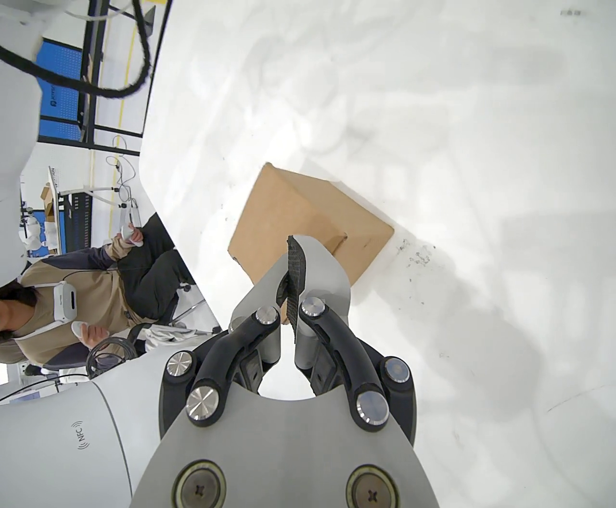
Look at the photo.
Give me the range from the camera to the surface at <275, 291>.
10.0cm.

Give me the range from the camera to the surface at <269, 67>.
24.9cm.

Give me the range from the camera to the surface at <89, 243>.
243.1cm.

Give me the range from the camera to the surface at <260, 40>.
25.3cm.

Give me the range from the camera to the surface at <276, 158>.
25.6cm.

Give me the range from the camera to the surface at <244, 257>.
18.2cm.

